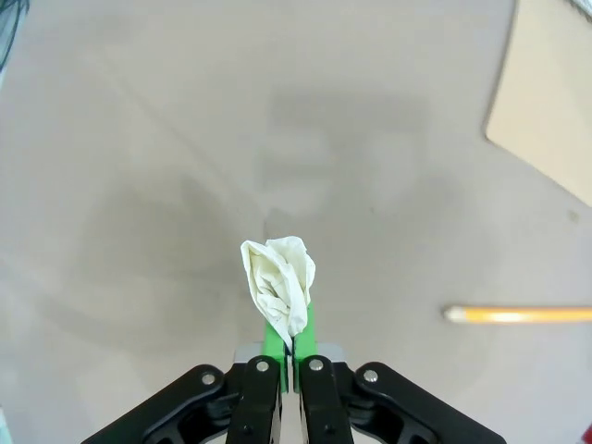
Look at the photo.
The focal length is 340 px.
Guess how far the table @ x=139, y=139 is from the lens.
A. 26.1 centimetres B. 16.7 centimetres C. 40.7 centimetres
B. 16.7 centimetres
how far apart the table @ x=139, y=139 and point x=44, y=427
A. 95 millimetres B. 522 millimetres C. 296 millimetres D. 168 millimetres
C. 296 millimetres
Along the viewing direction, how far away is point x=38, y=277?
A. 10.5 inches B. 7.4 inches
B. 7.4 inches
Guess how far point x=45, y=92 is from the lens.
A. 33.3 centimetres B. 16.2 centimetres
B. 16.2 centimetres
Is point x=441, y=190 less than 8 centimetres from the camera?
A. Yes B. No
B. No
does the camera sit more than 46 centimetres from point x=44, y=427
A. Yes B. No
B. No
